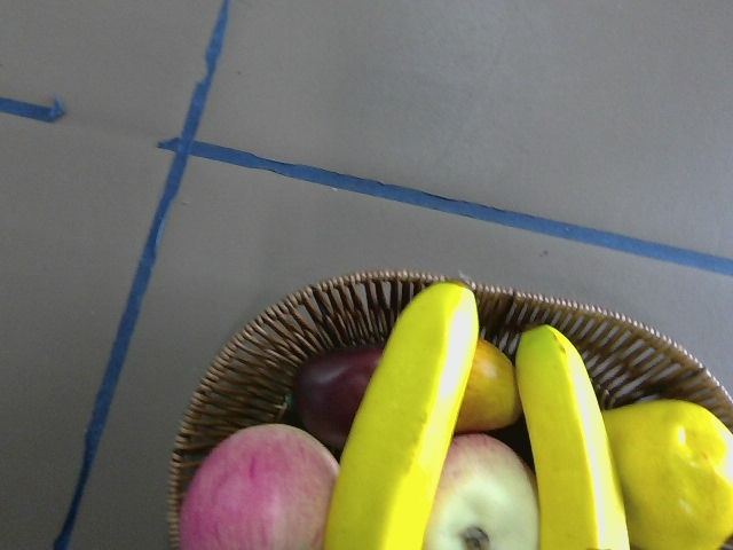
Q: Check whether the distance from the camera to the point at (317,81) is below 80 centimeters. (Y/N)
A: Y
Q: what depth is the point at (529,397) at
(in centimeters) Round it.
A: 26 centimeters.
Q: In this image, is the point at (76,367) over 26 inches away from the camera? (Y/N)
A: N
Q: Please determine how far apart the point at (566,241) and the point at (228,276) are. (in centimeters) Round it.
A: Looks like 21 centimeters.
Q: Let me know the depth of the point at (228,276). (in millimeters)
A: The depth is 336 millimeters.
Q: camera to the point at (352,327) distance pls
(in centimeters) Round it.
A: The point at (352,327) sits about 31 centimeters away.
